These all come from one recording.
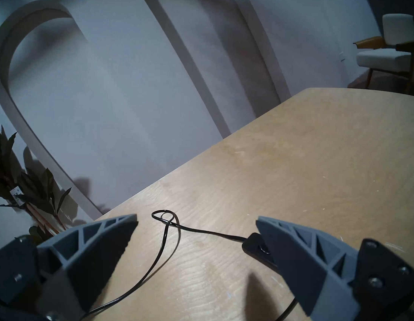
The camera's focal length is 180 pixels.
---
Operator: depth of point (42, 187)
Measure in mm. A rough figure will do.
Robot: 1160 millimeters.
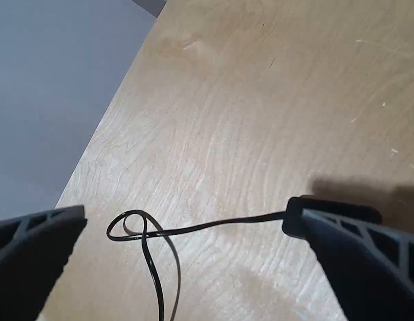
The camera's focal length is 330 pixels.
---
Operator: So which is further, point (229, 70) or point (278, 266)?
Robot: Point (229, 70).
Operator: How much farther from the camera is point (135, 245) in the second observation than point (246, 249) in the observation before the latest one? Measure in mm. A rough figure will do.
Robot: 153 millimeters.
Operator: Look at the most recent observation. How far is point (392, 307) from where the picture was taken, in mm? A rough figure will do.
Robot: 71 millimeters.
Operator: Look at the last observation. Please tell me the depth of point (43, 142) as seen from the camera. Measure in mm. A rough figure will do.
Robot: 1526 millimeters.
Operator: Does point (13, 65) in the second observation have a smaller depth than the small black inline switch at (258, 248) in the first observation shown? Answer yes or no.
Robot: No.
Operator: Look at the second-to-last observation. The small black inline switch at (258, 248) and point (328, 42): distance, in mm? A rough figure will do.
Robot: 2544 millimeters.
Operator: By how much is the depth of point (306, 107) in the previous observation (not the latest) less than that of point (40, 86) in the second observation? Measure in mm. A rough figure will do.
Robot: 941 millimeters.
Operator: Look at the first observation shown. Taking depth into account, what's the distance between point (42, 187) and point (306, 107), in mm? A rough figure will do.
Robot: 1673 millimeters.
